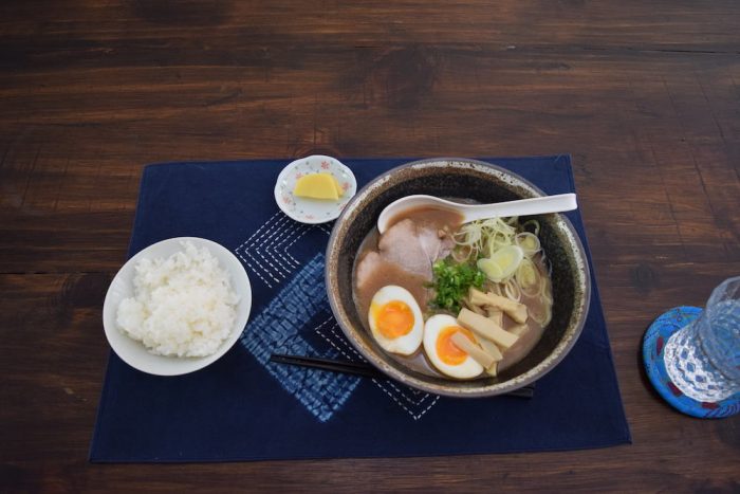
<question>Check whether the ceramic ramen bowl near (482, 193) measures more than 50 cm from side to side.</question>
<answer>No</answer>
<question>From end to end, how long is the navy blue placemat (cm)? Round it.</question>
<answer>42 cm</answer>
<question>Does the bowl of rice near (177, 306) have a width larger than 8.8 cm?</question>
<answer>Yes</answer>
